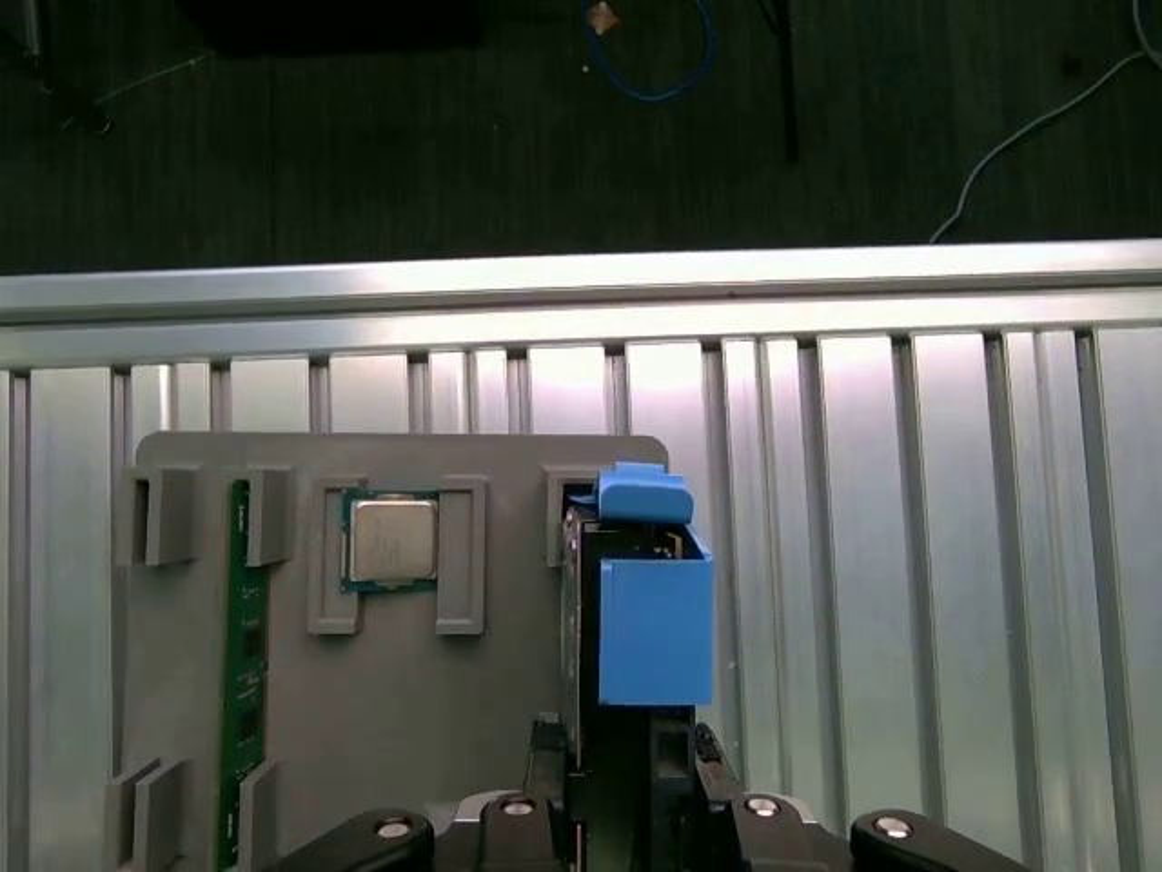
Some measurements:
(1) What's the camera depth reading for the green memory stick?
[a] 459 mm [b] 1527 mm [c] 837 mm [d] 252 mm
Solution: [d]
(2) What's the camera depth reading for the square processor chip?
[a] 144 mm [b] 917 mm [c] 494 mm [d] 267 mm
Solution: [d]
(3) Does the square processor chip stretch wider than 19 mm?
[a] Yes [b] No
Solution: [a]
